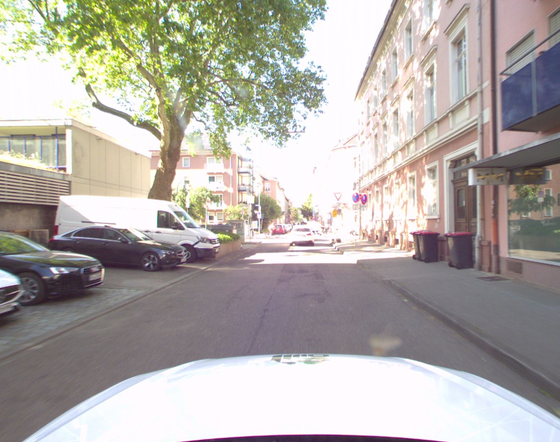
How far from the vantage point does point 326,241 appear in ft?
103

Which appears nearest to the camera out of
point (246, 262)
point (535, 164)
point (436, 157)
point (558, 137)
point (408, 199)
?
point (558, 137)

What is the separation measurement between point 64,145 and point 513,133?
2062 centimetres

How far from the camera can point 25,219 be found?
1764 centimetres

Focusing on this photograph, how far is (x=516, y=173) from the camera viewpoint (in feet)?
27.2

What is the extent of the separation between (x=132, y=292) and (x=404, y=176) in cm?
1340

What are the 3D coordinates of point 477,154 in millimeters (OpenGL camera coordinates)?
(5582, 1857, -9656)

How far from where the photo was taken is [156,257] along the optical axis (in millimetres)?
11896

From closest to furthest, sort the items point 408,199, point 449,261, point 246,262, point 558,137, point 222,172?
1. point 558,137
2. point 449,261
3. point 246,262
4. point 408,199
5. point 222,172

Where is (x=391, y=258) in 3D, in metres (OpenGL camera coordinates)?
(4.53, -1.46, -13.90)

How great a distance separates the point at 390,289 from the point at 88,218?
12.6 metres

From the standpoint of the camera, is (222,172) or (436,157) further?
(222,172)

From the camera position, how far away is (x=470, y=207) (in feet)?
35.2

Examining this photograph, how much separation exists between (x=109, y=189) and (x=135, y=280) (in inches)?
609

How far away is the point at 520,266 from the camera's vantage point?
796 cm

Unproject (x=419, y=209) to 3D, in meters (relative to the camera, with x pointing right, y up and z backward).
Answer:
(6.05, 0.51, -14.84)

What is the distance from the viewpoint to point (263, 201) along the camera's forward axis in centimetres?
6512

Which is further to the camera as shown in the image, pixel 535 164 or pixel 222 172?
pixel 222 172

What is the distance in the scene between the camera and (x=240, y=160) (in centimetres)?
5728

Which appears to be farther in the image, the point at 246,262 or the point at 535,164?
the point at 246,262

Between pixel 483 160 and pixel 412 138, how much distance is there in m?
8.10

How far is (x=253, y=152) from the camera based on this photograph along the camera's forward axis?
26594mm

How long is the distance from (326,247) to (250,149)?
9207mm
